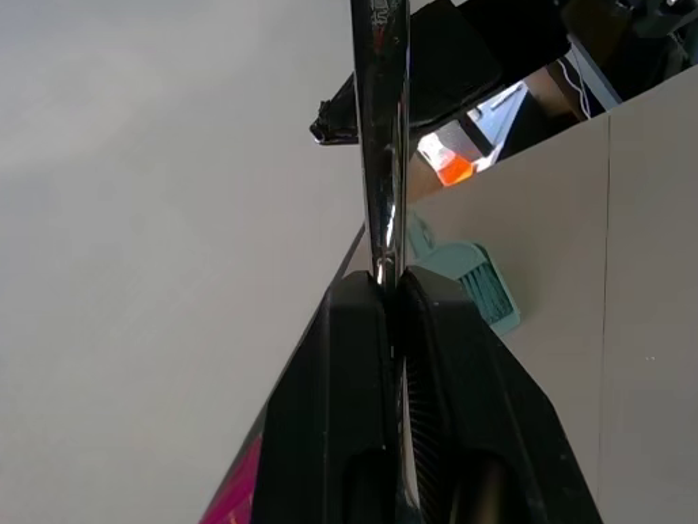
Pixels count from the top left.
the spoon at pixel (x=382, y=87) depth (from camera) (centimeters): 8.6
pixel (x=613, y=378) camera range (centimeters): 37.2
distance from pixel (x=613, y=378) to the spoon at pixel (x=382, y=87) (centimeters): 35.3
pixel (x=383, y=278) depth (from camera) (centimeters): 9.3
